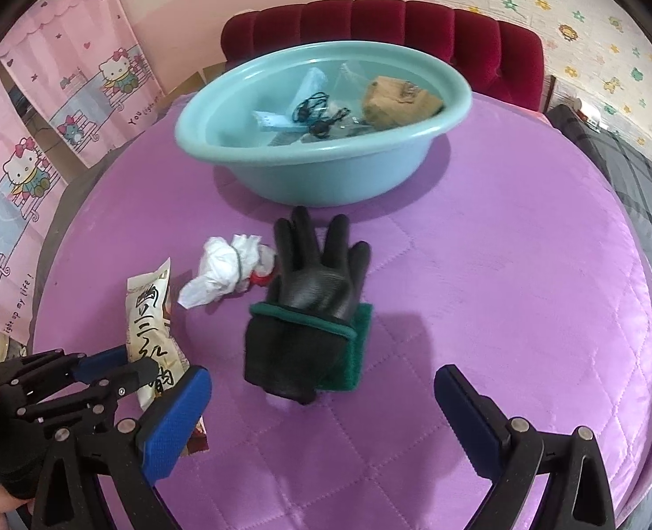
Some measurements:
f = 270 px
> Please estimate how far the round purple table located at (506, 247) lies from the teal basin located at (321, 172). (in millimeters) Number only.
162
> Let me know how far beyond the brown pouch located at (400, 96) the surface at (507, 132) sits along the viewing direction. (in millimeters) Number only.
73
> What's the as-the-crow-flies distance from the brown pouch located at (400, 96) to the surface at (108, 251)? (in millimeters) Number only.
366
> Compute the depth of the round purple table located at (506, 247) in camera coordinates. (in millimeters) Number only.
193
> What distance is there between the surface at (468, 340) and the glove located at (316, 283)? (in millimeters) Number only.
111
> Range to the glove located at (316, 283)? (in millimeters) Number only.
161
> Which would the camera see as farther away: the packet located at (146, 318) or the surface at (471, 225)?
surface at (471, 225)
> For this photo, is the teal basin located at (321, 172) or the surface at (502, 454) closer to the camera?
surface at (502, 454)
